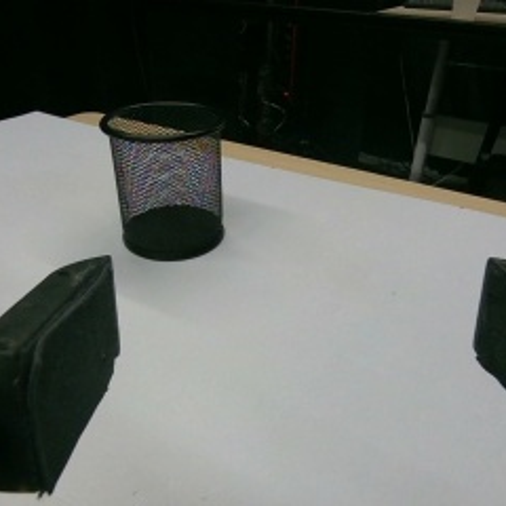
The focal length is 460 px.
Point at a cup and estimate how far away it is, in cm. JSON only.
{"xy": [165, 180], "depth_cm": 31.4}
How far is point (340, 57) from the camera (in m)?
1.806
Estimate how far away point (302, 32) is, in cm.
187.1
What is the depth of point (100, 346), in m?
0.085
